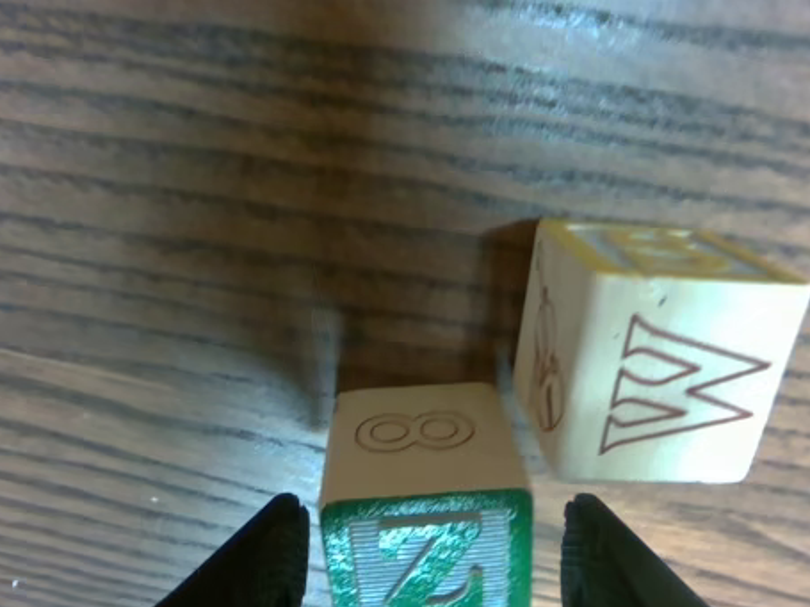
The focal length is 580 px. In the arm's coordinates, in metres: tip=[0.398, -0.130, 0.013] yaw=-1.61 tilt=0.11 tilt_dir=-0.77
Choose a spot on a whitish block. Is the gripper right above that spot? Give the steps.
Whitish block: at (661, 323)
Spot straight below the gripper: (421, 526)
Gap right in the image ~ 0.028 m
Gap up in the image ~ 0.040 m
Image right, in the arm's axes = (cos(yaw), sin(yaw)) = (cos(-1.61), sin(-1.61)) = (-0.039, -0.999)
Image up, in the arm's axes = (-sin(yaw), cos(yaw)) = (0.999, -0.039)
Move = gap right * image right + gap up * image up = 0.028 * (-0.039, -0.999) + 0.040 * (0.999, -0.039) = (0.039, -0.030) m
New position = tip + move = (0.398, -0.130) + (0.039, -0.030) = (0.437, -0.160) m
Distance to move = sqrt(0.039**2 + (-0.030)**2) = 0.049 m
Lined up (within 0.02 m)? 0.049 >= 0.02, so no
